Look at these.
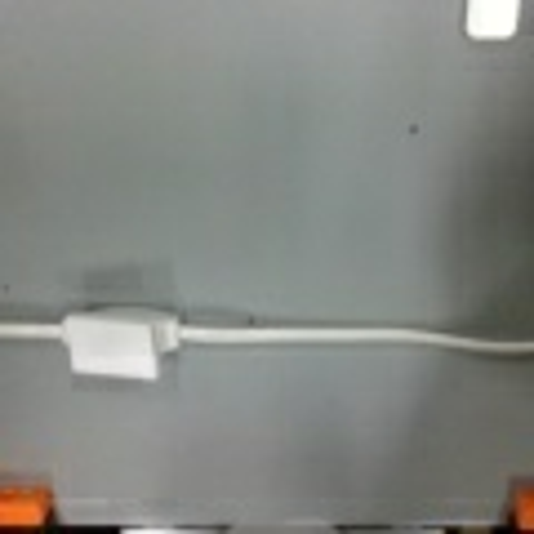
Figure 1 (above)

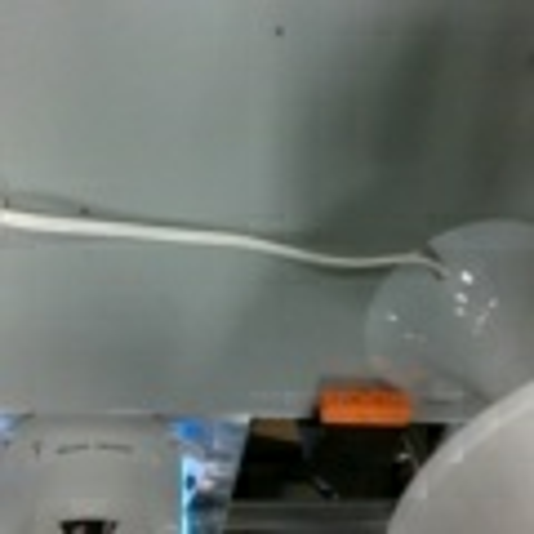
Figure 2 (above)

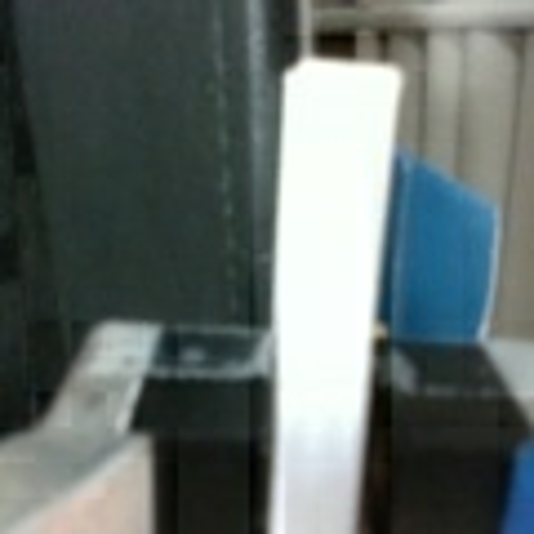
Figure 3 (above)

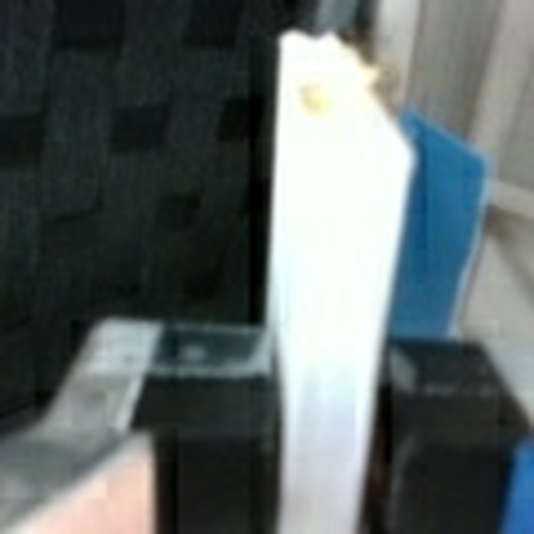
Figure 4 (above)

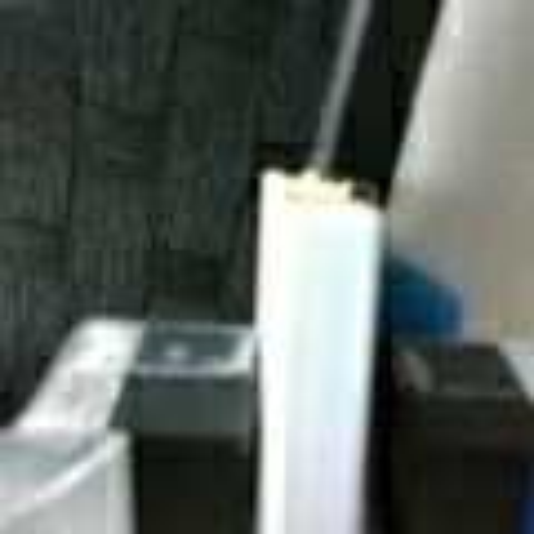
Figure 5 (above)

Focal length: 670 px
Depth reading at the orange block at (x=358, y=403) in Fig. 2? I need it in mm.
Roughly 422 mm.
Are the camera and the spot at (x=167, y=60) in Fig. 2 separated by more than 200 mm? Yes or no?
Yes.
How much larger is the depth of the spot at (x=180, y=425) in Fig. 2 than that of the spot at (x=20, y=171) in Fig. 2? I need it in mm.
Roughly 251 mm farther from the camera.
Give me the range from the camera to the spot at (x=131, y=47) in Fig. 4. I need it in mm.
Close to 345 mm.
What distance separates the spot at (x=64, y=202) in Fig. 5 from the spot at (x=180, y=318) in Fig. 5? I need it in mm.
~75 mm
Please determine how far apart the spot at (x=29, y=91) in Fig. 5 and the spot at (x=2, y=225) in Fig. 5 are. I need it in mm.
Looks like 64 mm.
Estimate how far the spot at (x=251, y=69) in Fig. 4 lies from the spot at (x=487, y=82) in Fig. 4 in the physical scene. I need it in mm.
The distance is about 203 mm.
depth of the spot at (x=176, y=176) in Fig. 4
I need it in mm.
Its depth is about 416 mm.
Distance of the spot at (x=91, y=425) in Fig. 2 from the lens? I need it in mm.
About 508 mm from the camera.
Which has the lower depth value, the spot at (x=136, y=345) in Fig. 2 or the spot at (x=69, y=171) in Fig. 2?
The spot at (x=69, y=171) in Fig. 2 is in front.
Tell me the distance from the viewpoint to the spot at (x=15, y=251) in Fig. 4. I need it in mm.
Its depth is about 371 mm.
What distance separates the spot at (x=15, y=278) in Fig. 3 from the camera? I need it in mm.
Its depth is about 379 mm.
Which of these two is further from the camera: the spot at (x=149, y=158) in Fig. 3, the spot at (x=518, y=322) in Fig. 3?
The spot at (x=518, y=322) in Fig. 3 is the more distant one.
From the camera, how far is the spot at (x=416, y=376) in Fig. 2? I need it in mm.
I'd say 418 mm.
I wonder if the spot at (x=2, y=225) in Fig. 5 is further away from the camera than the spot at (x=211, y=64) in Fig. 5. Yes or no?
Yes.
